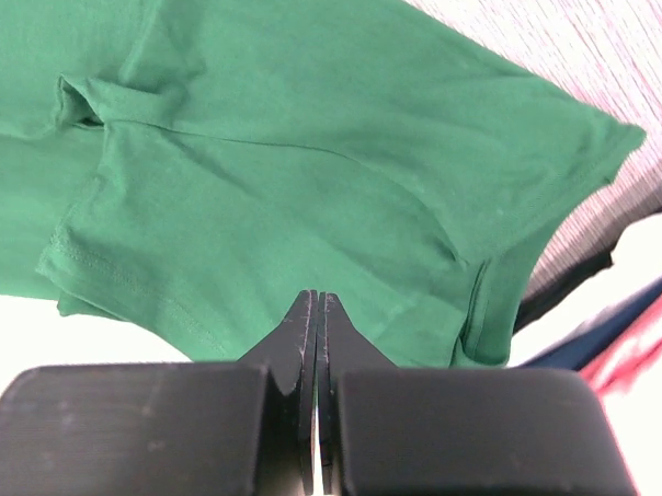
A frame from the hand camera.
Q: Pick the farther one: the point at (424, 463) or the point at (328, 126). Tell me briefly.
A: The more distant is the point at (328, 126).
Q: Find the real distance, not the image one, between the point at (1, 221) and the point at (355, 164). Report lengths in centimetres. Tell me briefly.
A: Roughly 20.8 cm in a straight line.
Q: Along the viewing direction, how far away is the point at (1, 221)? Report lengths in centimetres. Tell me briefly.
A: It's about 24.2 cm away.
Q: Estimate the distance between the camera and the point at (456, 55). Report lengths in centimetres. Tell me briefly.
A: The point at (456, 55) sits about 24.4 cm away.
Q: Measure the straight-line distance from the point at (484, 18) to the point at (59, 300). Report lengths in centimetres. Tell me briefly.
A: ~30.3 cm
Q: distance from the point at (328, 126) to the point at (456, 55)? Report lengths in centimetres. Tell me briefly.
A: Roughly 8.3 cm.
